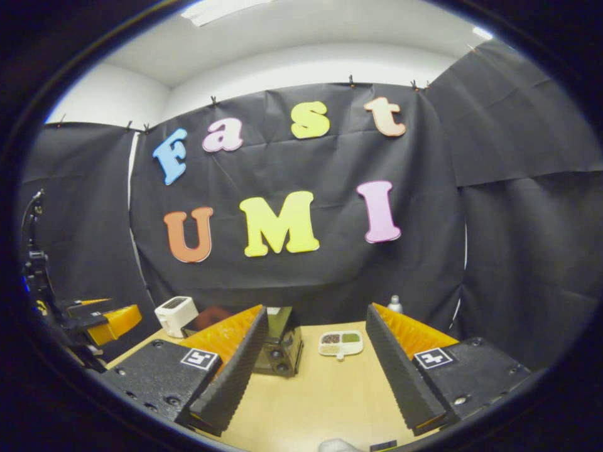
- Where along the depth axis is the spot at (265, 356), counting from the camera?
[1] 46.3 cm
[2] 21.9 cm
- 1
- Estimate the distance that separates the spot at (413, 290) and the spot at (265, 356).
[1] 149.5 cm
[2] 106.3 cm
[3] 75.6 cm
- 3
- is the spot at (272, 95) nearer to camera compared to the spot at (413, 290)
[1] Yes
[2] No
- 2
